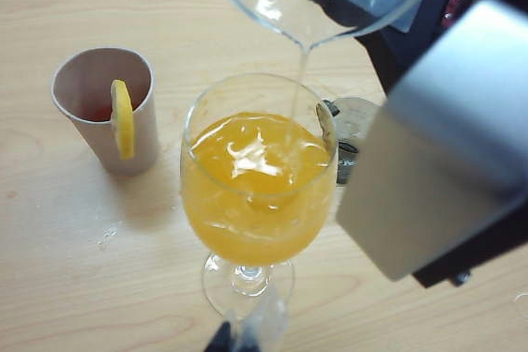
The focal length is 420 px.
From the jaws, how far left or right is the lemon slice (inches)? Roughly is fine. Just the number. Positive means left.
+4
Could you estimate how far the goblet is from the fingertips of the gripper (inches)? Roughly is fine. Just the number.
4
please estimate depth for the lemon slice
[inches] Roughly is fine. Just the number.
11
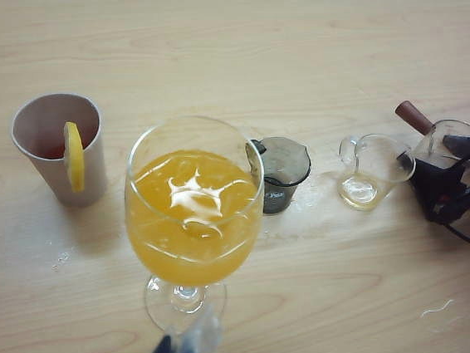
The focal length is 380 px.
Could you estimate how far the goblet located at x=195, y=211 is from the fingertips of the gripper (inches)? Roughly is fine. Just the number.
4
